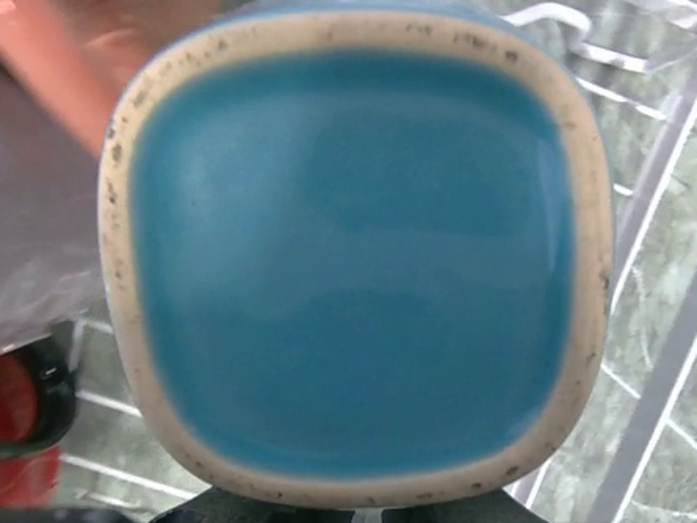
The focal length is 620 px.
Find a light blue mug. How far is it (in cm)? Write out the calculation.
Pixel: (357, 220)
Edges: (102, 245), (610, 245)
Apparent size = 610 - 102 = 508 px
True size ≈ 5.0 cm
Depth = focal length * true size / apparent size = 620 * 5.0 / 508 = 6.1 cm
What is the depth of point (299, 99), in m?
0.06
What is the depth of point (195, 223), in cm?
6.1
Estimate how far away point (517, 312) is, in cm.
6.4
